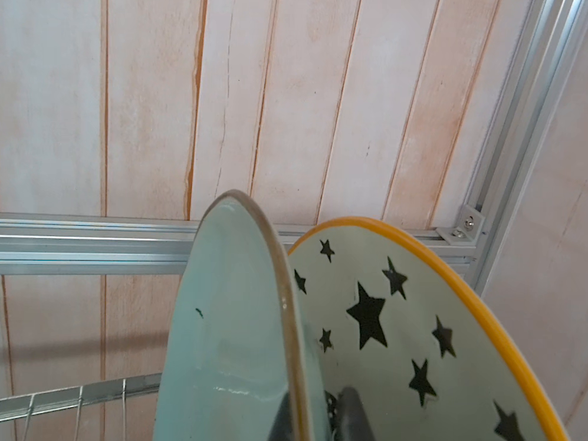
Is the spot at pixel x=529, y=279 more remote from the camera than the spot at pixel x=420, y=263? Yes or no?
Yes.
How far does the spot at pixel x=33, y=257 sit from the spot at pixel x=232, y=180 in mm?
151
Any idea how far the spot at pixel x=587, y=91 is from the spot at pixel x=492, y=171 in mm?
97
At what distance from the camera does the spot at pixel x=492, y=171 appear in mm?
363
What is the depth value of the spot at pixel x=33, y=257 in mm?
293
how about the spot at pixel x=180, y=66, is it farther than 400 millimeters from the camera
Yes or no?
No.
